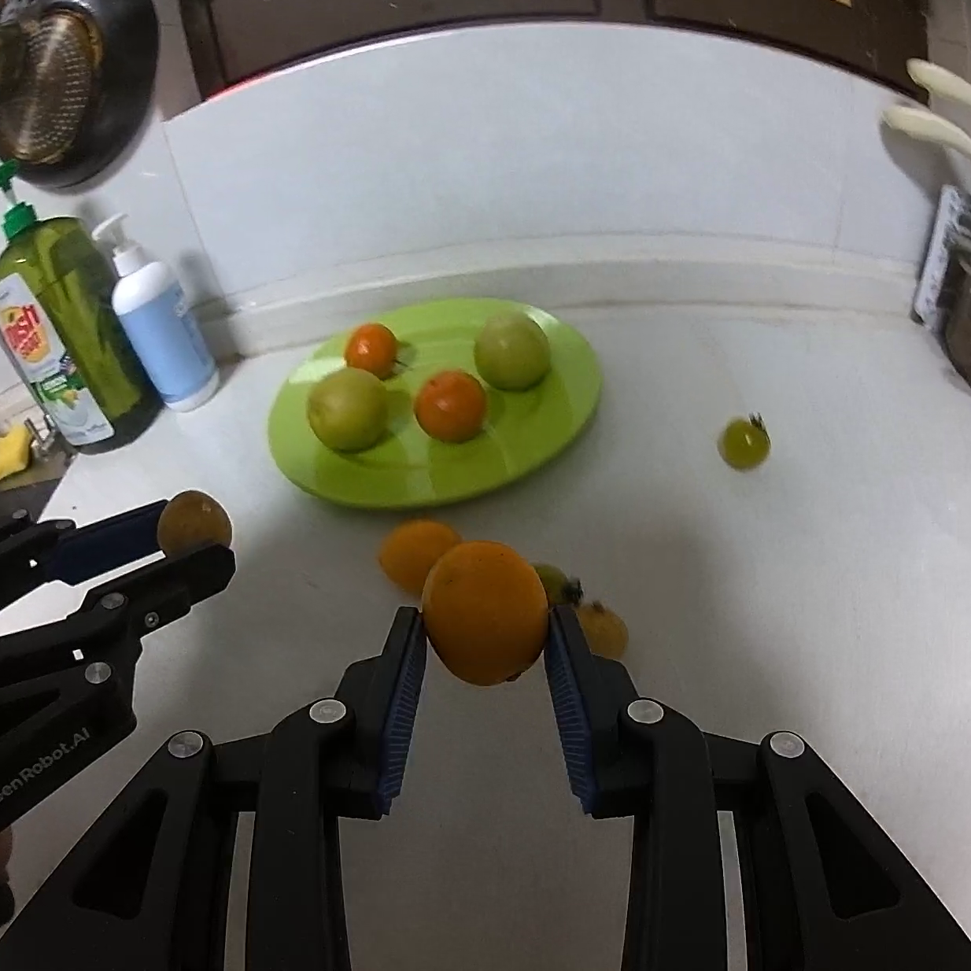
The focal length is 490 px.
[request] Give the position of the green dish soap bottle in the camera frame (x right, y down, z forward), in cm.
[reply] -32.6, -9.9, 28.9
